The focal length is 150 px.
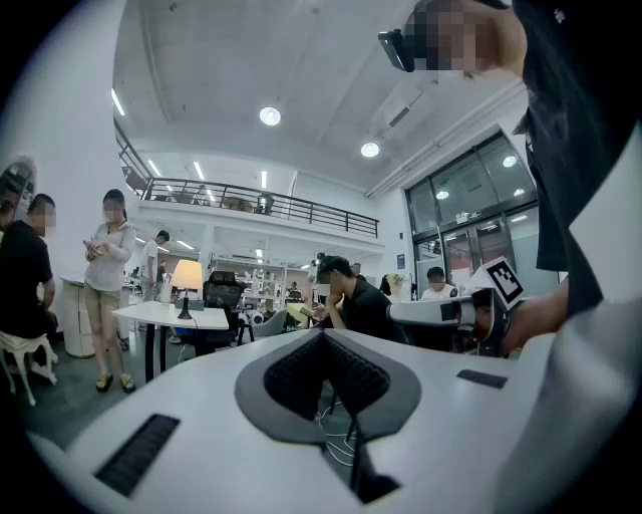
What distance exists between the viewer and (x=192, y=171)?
3.802 metres

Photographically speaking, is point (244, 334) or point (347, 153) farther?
point (347, 153)

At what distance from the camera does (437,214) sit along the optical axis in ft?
11.487

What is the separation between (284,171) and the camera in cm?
470.5

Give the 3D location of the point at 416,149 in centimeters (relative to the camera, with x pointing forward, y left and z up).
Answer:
(348.7, -282.3, 320.2)

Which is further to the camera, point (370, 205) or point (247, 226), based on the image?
point (370, 205)

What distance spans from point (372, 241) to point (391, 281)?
1.501 metres

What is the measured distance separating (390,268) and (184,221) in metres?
6.056

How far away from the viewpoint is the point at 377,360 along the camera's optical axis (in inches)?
2.49

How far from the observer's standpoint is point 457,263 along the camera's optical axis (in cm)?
294.1

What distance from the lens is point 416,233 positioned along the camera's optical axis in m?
4.149

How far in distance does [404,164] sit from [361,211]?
7.019 feet

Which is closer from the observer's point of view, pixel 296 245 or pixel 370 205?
pixel 296 245

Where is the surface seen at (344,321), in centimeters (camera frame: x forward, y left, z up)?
(92.5, -15.1, -41.3)

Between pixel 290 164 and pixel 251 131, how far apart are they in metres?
1.622

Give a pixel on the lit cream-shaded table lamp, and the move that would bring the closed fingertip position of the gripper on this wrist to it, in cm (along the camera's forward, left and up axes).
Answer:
[188, 278], offset (61.4, 79.0, -7.1)

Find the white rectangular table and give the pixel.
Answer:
(172, 318)

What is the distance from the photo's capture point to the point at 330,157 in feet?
14.974

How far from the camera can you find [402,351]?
67 mm
